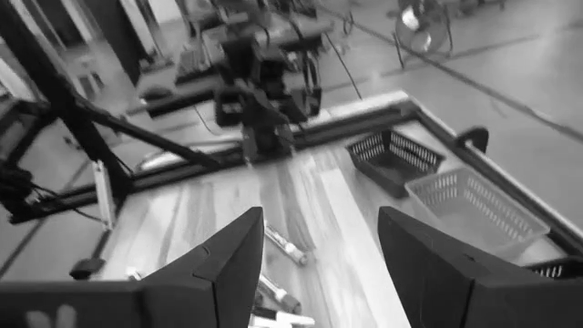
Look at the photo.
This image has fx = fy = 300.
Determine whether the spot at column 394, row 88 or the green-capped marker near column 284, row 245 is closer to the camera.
Going with the green-capped marker near column 284, row 245.
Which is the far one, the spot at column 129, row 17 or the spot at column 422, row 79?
That would be the spot at column 129, row 17.
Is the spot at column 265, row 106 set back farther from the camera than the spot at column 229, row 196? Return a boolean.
false
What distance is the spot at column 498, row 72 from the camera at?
That's 2.66 m.
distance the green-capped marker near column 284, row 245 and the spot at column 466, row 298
approx 0.43 m
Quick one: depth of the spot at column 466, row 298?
Around 0.06 m.
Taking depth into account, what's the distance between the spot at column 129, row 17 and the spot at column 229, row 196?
Approximately 4.12 m.
